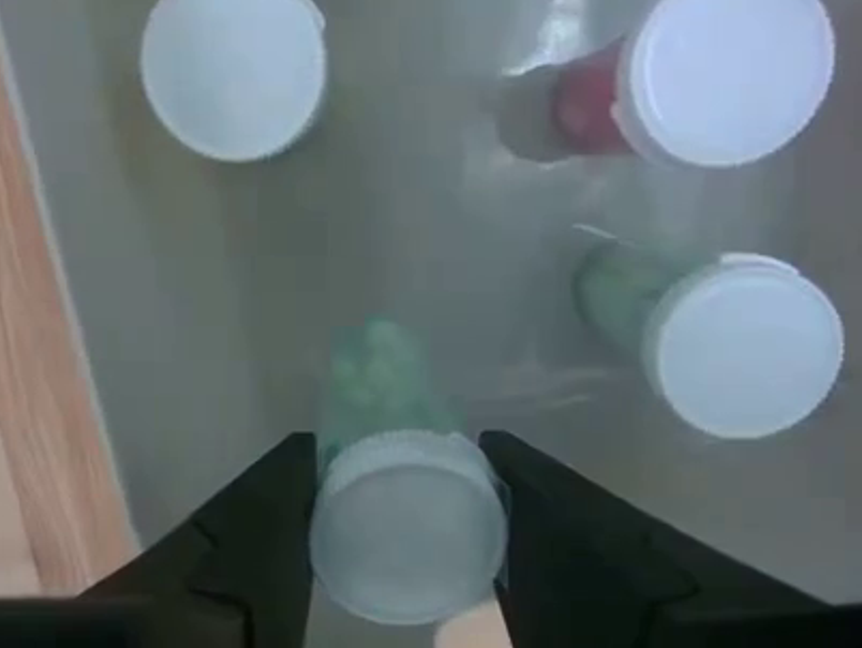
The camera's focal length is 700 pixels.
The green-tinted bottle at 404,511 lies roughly 2.3 cm from the fingertips.
